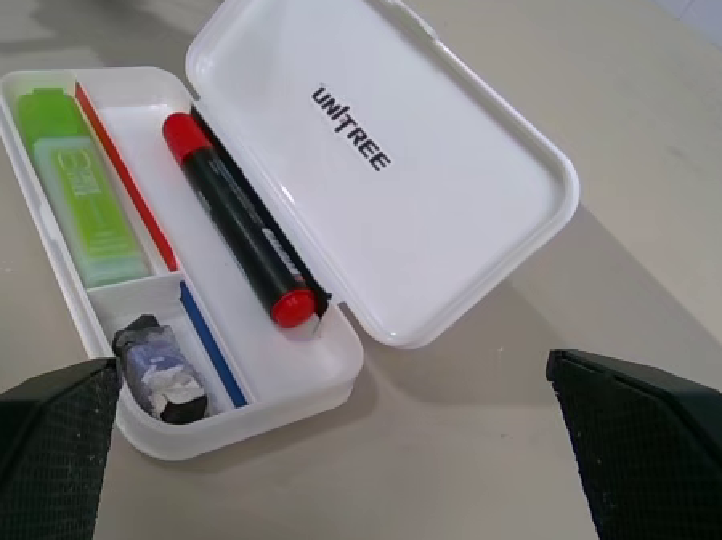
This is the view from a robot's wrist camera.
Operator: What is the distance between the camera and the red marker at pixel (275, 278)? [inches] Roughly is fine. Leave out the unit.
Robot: 9
